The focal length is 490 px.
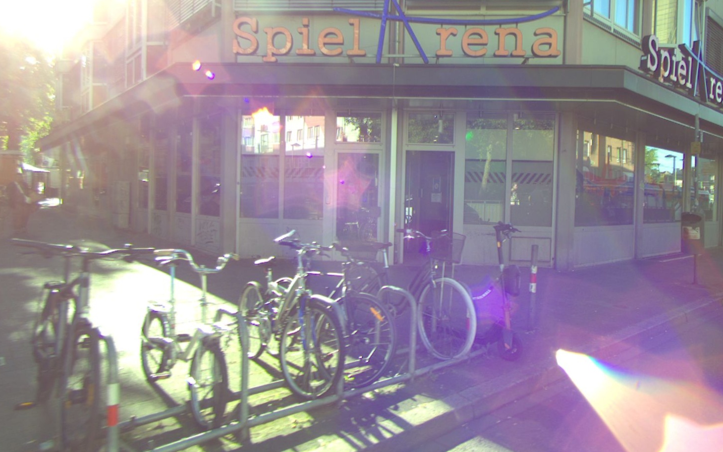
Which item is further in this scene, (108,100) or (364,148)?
(108,100)

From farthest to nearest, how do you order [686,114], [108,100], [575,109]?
[108,100], [686,114], [575,109]

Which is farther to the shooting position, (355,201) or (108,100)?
(108,100)

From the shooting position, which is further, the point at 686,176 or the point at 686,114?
the point at 686,176

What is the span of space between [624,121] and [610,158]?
87 cm

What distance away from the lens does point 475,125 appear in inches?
373

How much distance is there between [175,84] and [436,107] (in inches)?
197

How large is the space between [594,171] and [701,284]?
286cm

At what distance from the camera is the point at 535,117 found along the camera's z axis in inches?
390

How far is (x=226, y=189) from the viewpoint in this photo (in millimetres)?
9953

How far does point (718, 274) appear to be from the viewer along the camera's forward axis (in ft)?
30.2

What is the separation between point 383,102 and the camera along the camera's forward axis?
9340 millimetres

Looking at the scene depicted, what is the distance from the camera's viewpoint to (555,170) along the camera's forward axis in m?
9.28

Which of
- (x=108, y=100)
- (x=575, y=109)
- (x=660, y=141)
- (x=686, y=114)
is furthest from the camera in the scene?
(x=660, y=141)

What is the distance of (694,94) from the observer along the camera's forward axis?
38.2ft

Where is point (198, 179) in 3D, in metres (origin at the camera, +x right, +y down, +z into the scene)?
(-3.71, -1.03, 11.35)

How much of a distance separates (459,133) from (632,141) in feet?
15.9

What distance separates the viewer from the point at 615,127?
36.9 feet

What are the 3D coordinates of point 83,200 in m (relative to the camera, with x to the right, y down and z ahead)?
(-11.94, -1.06, 21.48)

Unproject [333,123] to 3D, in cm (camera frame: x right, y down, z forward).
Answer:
(-64, -231, 1145)

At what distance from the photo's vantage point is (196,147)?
444 inches

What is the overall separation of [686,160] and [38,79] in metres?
36.9

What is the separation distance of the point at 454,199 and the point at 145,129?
9522 mm
